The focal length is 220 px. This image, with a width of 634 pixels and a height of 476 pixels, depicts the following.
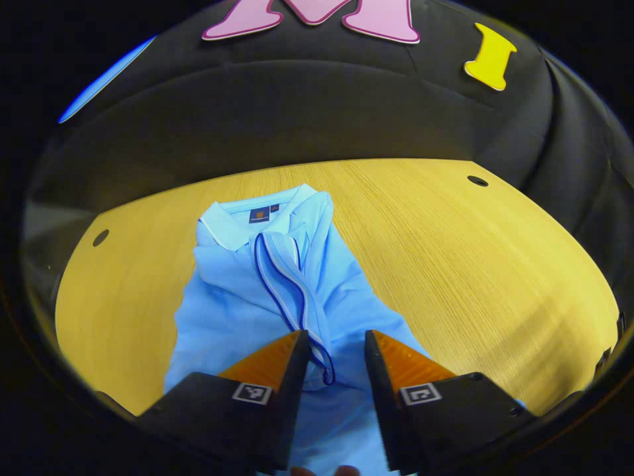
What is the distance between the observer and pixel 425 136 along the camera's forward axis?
13.88 inches

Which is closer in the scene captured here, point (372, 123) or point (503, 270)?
point (503, 270)

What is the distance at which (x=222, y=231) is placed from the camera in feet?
0.85

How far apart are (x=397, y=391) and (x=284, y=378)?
5.2 centimetres

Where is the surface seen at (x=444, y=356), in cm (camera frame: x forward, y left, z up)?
(12.3, -10.1, -11.1)

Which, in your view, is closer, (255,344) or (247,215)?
(255,344)

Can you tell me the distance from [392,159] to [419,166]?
60 millimetres

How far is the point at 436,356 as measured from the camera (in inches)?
4.92

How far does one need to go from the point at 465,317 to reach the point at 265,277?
0.19 meters

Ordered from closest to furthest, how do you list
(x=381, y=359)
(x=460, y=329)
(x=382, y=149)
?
(x=381, y=359) < (x=460, y=329) < (x=382, y=149)

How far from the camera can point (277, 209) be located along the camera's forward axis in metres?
0.28

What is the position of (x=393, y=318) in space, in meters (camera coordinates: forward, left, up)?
(0.154, -0.062, -0.075)

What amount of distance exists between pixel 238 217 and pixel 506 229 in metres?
0.41

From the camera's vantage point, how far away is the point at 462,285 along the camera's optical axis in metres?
0.17

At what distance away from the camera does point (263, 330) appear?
0.15 meters

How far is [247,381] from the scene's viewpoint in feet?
0.24

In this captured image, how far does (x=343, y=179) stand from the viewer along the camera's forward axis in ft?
1.11
